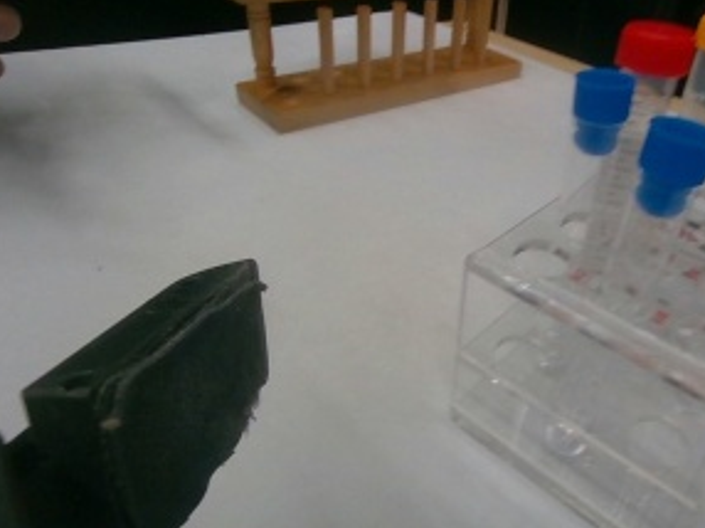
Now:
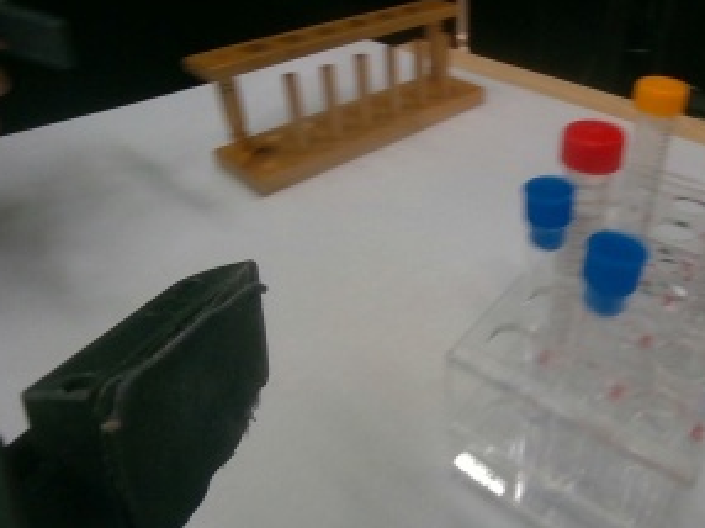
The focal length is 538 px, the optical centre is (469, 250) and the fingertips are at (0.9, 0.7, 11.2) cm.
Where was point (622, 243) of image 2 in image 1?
[692, 127]
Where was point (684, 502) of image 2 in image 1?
out of view
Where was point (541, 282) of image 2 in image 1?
[579, 201]
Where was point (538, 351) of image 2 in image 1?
[571, 269]
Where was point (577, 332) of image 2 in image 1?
[615, 258]
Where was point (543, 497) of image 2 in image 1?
[556, 449]
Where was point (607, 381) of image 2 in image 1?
[649, 306]
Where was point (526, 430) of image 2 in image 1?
[546, 369]
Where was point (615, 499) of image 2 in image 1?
[642, 448]
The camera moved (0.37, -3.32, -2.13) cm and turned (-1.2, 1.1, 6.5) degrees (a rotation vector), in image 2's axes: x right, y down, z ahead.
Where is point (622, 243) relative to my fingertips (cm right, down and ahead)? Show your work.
In image 1: (692, 127)
Lens distortion: small
With the camera's turn undone = (692, 127) rotated by (1.2, -1.1, -6.5) degrees = (665, 92)
Disparity in y = 92 − 243 = -151 px
Pixels from centre = 92 − 250 = -158 px
Depth = (focal length × move down − pixels from centre × move ahead) / disparity = (538 × (-3.32) − (-158) × (-2.13)) / (-151) = (-1786.16 − 336.54) / (-151) = -2122.7 / (-151) = 14.1 cm
Right of the camera = (x − centre x) × depth / focal length = (622 − 469) × 14.1 / 538 = 4.0 cm
Down from the camera = (y − centre y) × depth / focal length = (243 − 250) × 14.1 / 538 = -0.2 cm
Offset = (right, down, depth) − fingertips = (4.0, -0.2, 14.1) − (0.9, 0.7, 11.2) = (3.1, -0.9, 2.9) cm
Would the fingertips close on that exact spot? no
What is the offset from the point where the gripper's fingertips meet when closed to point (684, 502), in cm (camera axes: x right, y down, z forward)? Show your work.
In image 1: out of view, so can't triangulate
Estimated depth ≈ 14.5 cm
Right of the camera = (x − centre x) × depth / focal length = (684 − 469) × 14.5 / 538 = 5.8 cm
Down from the camera = (y − centre y) × depth / focal length = (502 − 250) × 14.5 / 538 = 6.8 cm
Offset = (right, down, depth) − fingertips = (5.8, 6.8, 14.5) − (0.9, 0.7, 11.2) = (4.9, 6.1, 3.3) cm
Would the fingertips close on that exact spot? no
